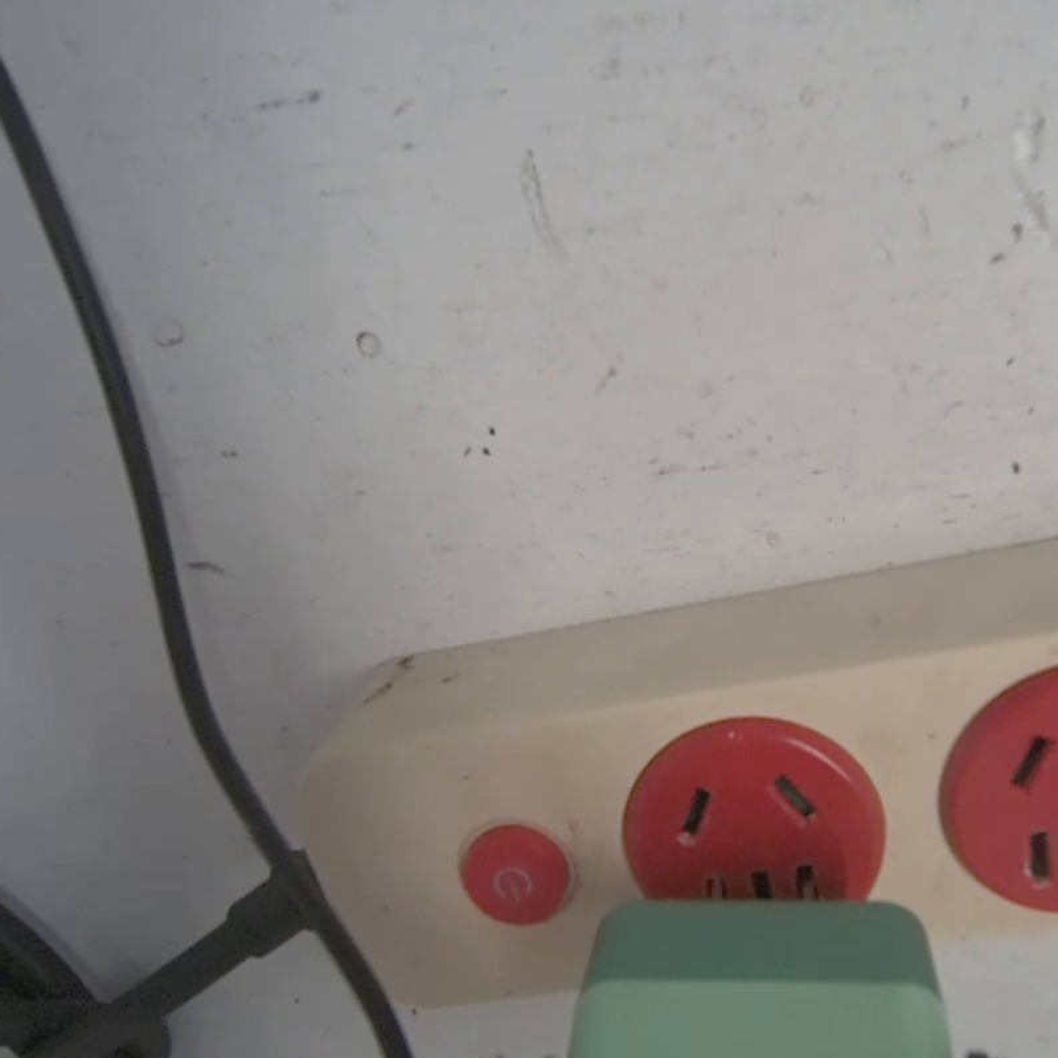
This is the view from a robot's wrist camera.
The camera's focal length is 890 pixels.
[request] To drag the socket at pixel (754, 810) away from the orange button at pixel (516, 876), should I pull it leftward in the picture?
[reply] No
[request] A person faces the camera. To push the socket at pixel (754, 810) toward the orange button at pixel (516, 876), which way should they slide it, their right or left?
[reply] Right
